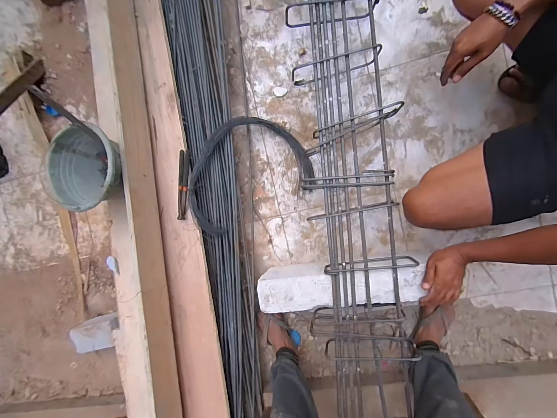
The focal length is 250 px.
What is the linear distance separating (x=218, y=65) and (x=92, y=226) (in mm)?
829

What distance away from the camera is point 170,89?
842 millimetres

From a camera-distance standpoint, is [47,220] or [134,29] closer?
[134,29]

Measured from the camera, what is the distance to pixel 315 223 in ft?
3.01

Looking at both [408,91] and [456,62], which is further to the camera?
[408,91]

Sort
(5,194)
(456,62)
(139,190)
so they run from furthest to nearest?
1. (5,194)
2. (139,190)
3. (456,62)

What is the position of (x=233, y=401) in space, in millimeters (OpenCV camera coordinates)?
(-150, 648, 857)

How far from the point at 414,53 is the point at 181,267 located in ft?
3.43

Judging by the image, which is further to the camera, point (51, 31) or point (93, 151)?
point (51, 31)

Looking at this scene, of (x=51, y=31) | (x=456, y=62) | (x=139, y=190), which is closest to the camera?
(x=456, y=62)

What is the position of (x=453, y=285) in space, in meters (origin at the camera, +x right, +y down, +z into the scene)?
(0.435, 0.191, 0.632)

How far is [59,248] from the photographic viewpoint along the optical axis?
1.11 meters

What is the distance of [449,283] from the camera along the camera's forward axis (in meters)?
0.63

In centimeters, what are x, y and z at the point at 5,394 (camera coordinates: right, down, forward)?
(-129.8, 88.4, 121.0)

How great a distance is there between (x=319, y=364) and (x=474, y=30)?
1.07 meters

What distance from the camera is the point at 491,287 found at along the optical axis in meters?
0.83

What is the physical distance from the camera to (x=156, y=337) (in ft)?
2.47

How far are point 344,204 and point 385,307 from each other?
438 millimetres

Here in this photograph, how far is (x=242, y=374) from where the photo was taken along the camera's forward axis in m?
0.88

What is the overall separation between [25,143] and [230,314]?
46.05 inches

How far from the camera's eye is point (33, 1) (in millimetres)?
1051

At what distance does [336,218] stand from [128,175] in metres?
0.60

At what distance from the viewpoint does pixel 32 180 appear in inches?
44.29
